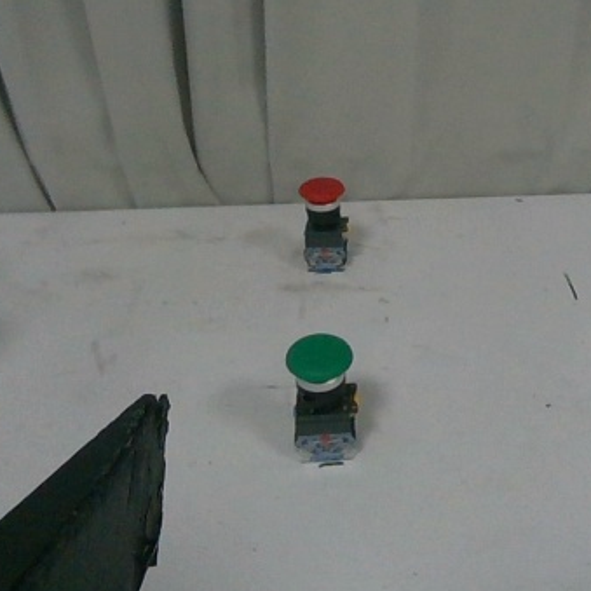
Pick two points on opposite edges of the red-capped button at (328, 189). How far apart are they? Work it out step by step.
Physical size ≈ 3.6 cm
Edges: (301, 194), (344, 187)
Size in the image = √((344 - 301)² + (194 - 187)²) = 44 px
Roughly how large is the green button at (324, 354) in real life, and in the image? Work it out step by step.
Physical size ≈ 3.6 cm
Edges: (292, 371), (348, 343)
Size in the image = √((348 - 292)² + (371 - 343)²) = 63 px
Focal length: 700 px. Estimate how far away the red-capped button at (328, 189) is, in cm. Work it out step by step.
Depth = focal length × physical size / size in the image = 700 × 3.6 / 44 = 57.3 cm
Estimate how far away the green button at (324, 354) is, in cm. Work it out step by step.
Depth = focal length × physical size / size in the image = 700 × 3.6 / 63 = 40.0 cm
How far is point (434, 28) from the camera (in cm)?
59.3
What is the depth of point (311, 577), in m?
0.358
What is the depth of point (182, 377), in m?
0.493
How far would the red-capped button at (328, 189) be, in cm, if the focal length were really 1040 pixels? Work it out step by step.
Depth = focal length × physical size / size in the image = 1040 × 3.6 / 44 = 85.1 cm
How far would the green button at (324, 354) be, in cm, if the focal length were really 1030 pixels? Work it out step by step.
Depth = focal length × physical size / size in the image = 1030 × 3.6 / 63 = 58.9 cm
